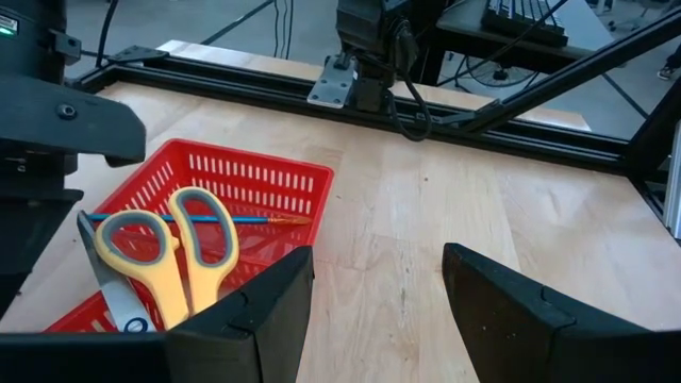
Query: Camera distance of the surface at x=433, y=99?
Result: 55.3 centimeters
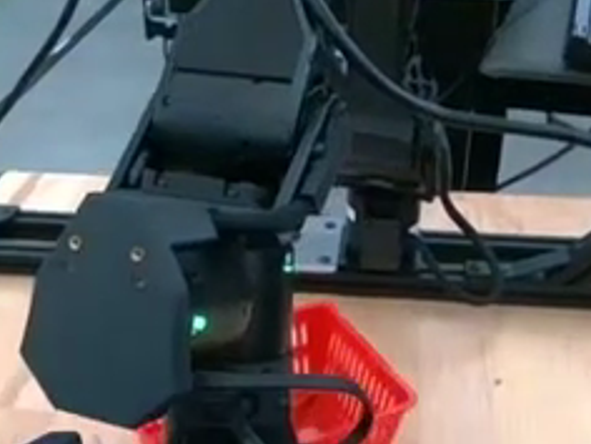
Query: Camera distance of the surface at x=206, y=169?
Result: 32.6 centimeters
